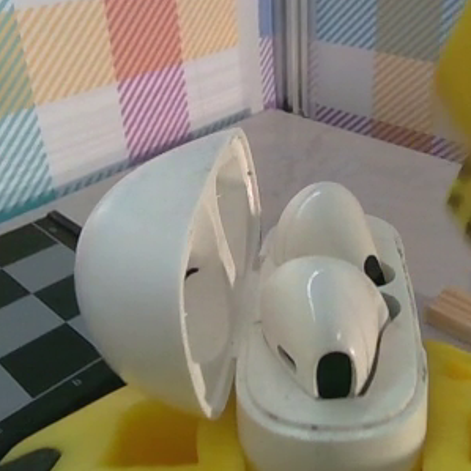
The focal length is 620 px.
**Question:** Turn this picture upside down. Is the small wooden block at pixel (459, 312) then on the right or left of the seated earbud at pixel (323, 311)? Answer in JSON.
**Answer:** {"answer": "left"}

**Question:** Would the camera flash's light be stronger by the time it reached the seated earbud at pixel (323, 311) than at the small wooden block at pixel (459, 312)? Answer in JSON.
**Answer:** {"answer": "yes"}

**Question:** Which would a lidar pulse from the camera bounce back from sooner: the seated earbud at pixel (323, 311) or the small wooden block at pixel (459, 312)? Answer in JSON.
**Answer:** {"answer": "the seated earbud"}

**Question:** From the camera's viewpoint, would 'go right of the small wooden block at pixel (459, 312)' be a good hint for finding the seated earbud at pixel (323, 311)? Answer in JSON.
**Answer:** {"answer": "no"}

